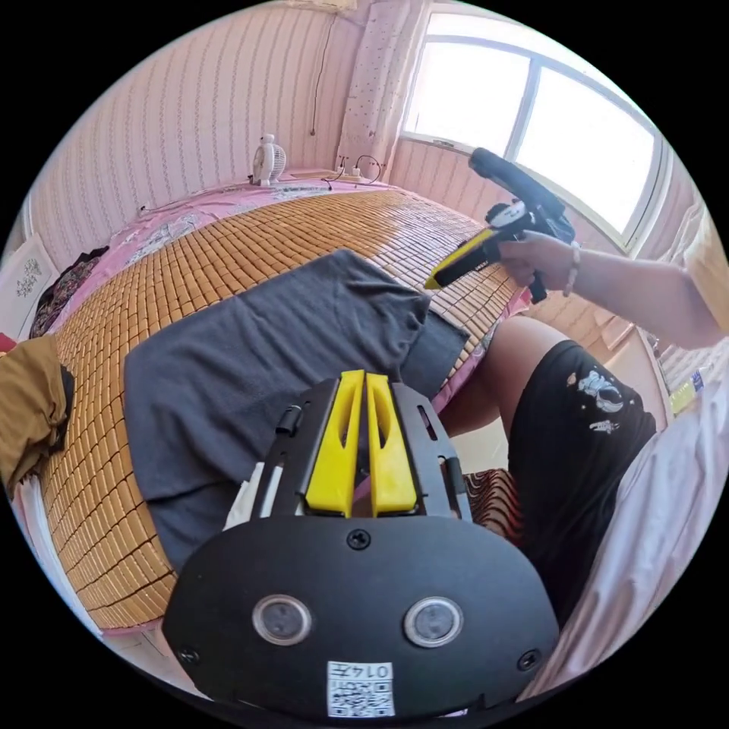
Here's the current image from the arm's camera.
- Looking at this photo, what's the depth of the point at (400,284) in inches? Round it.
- approx. 15 inches
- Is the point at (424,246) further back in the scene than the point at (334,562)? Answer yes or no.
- yes
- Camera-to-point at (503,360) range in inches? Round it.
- approx. 13 inches
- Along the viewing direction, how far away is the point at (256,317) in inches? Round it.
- approx. 11 inches
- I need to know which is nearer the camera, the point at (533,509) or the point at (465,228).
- the point at (533,509)
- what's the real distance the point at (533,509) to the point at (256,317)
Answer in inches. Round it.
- approx. 18 inches
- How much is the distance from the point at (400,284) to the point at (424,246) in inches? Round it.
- approx. 9 inches
